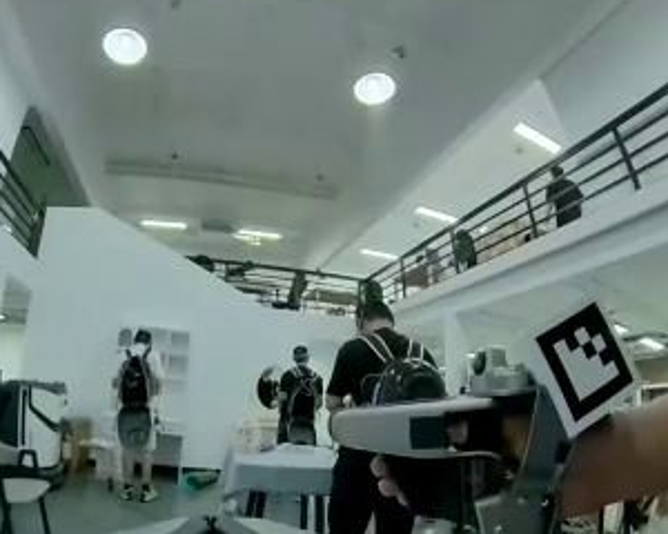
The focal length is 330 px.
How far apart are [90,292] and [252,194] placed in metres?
5.37

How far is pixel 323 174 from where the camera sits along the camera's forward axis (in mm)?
8210

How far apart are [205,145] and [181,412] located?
18.418 feet

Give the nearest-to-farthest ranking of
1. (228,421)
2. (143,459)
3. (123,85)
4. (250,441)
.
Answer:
(250,441) → (143,459) → (228,421) → (123,85)

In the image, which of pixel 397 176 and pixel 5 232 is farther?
pixel 397 176

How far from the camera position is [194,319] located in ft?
14.75

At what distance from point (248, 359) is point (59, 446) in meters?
2.89

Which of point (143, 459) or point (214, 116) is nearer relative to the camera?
point (143, 459)

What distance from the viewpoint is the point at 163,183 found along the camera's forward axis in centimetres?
782.1

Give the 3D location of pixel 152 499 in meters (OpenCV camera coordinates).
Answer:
(-1.711, 2.356, 2.517)

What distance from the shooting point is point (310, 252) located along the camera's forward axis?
35.849ft

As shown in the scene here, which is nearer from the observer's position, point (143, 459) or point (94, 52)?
point (143, 459)

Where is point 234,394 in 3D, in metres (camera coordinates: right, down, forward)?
(-1.333, 1.797, 4.388)

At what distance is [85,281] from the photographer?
13.095ft

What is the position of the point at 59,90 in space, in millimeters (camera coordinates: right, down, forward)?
(-4000, -3184, 4127)

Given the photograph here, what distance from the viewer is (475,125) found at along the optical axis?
6.17m

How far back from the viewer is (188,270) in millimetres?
4779

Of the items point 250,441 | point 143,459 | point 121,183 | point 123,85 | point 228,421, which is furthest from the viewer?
point 121,183

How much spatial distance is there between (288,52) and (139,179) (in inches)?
188.04

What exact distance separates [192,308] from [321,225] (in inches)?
245.54

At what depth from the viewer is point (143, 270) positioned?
444.3cm

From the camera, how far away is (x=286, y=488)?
1.60 m

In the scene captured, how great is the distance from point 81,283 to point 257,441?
12.547 feet
